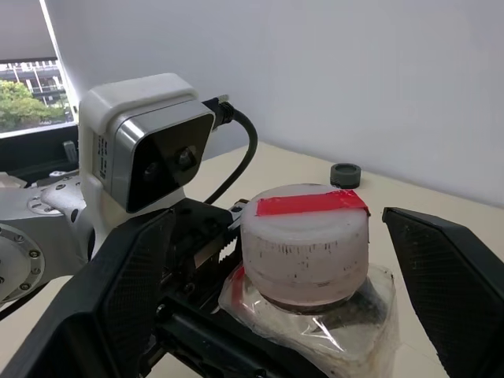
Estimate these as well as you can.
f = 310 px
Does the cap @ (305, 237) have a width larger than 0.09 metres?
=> No.
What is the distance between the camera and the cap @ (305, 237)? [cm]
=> About 8.2 centimetres.
